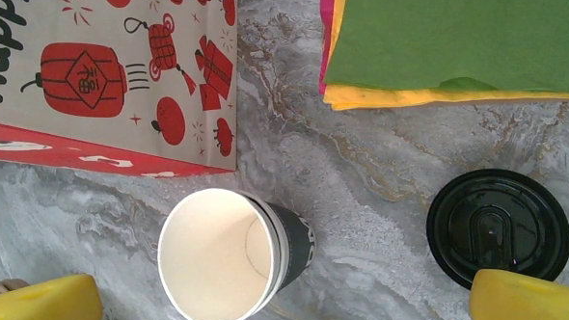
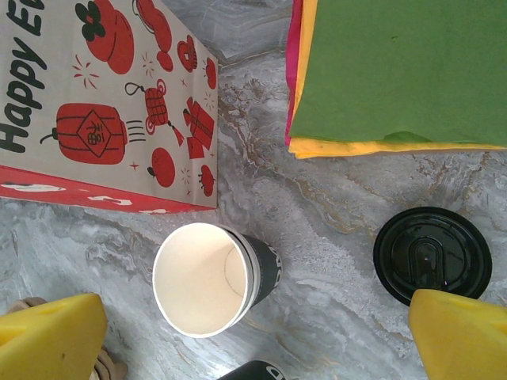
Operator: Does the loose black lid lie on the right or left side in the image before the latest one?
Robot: Right.
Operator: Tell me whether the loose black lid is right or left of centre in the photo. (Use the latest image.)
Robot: Right.
